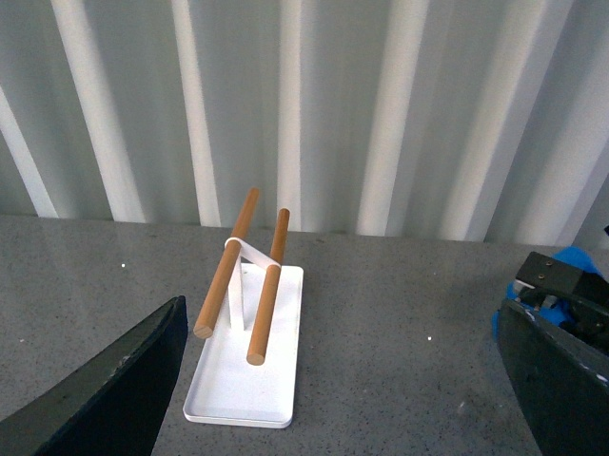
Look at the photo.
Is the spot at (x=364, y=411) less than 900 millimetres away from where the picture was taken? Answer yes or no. yes
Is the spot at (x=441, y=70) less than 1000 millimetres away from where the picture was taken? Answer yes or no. yes
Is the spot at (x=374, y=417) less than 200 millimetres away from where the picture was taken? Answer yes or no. no
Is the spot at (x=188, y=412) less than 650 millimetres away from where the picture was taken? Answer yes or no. yes
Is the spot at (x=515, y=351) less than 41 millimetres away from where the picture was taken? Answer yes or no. no
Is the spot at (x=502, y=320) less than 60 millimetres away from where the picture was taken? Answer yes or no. no
